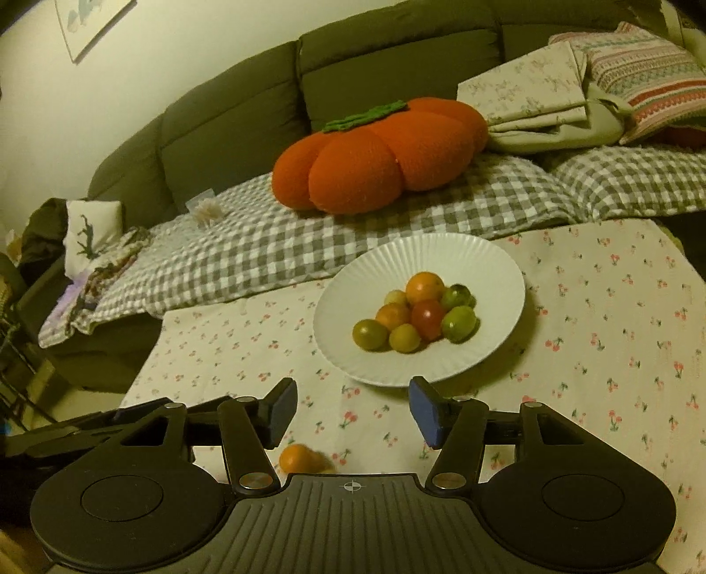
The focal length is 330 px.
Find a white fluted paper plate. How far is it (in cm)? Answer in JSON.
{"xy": [467, 260], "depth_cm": 33.8}
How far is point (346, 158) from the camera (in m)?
0.395
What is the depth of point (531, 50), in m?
0.575
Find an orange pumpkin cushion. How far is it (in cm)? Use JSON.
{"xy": [356, 168], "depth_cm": 38.8}
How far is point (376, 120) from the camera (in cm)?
43.6
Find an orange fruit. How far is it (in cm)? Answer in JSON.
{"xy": [425, 285], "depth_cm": 31.8}
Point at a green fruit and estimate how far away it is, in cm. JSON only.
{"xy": [371, 334], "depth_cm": 29.6}
